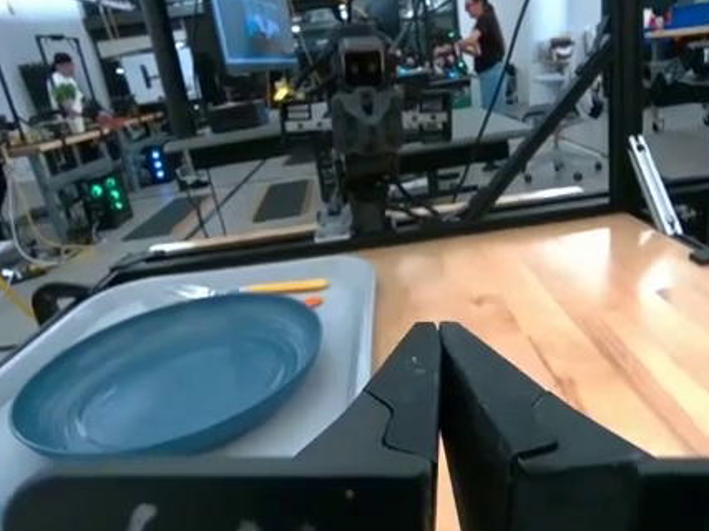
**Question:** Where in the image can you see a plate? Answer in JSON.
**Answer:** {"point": [171, 375]}

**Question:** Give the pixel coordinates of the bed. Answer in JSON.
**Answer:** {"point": null}

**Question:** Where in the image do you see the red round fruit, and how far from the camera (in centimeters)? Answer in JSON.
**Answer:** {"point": null, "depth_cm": null}

